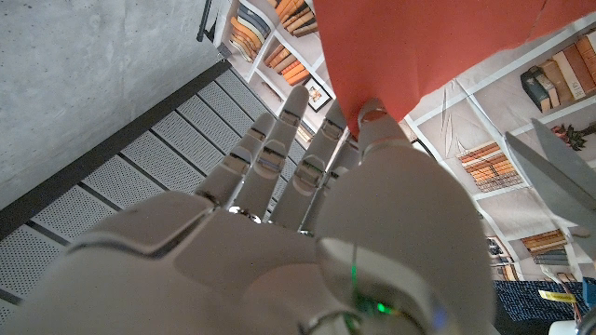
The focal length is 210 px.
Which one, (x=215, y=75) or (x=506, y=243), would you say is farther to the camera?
(x=215, y=75)

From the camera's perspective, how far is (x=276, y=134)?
0.127 meters

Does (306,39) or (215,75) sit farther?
(215,75)

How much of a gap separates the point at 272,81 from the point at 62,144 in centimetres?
88.5

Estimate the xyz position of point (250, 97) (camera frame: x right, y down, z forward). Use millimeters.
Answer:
(-428, -605, 1746)

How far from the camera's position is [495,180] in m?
0.683

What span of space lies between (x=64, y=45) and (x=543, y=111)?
1263 mm

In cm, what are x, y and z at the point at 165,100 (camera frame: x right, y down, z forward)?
(-86.4, -43.8, 131.2)

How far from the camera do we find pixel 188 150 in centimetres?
132.1

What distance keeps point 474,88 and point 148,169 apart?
1470 mm

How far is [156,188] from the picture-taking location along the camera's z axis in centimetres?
116.3

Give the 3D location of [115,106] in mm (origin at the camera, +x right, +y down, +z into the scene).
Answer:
(-851, -289, 948)

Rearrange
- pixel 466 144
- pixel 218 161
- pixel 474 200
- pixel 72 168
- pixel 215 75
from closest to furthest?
pixel 466 144 → pixel 474 200 → pixel 72 168 → pixel 218 161 → pixel 215 75

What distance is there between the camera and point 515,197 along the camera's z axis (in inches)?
27.29

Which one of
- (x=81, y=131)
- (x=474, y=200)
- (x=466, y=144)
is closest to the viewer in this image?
(x=466, y=144)

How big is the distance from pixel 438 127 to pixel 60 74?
1150 millimetres

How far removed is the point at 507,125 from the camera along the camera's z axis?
57.6 cm

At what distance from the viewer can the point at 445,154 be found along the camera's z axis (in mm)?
701

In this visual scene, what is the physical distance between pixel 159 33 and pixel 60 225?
0.885 metres

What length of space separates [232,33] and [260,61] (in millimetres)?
140

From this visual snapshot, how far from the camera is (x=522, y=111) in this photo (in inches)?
21.49

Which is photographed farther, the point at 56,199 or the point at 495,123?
the point at 56,199

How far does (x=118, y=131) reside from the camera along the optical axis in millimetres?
1122
